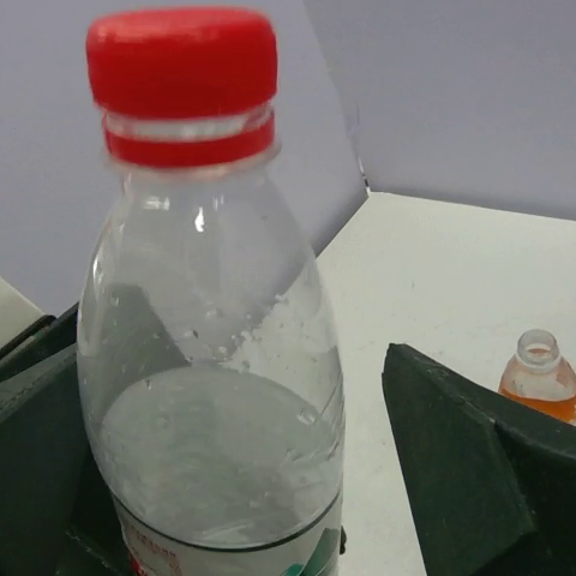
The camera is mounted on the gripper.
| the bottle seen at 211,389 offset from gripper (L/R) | 0.5cm to the left |
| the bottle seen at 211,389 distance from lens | 10.2cm |
